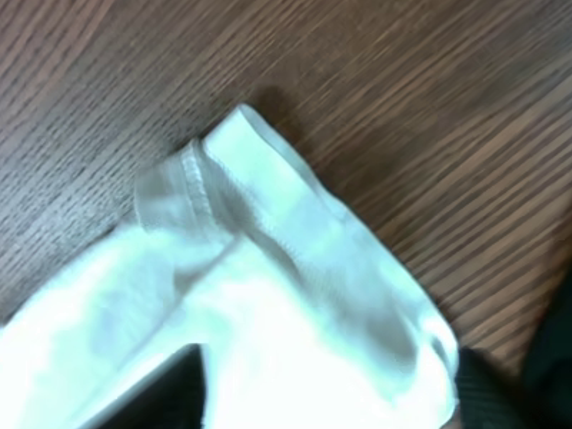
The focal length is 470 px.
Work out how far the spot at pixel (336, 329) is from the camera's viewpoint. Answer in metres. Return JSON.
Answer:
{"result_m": 0.167}
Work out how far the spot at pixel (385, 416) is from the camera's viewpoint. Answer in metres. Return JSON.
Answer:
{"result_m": 0.175}
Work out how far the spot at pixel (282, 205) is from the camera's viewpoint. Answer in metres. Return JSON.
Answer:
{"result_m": 0.163}
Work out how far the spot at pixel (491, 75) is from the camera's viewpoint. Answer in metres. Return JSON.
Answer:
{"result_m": 0.145}
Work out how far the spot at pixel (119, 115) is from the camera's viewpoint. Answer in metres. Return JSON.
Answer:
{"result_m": 0.177}
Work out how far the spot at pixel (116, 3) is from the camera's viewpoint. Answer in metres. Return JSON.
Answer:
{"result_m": 0.160}
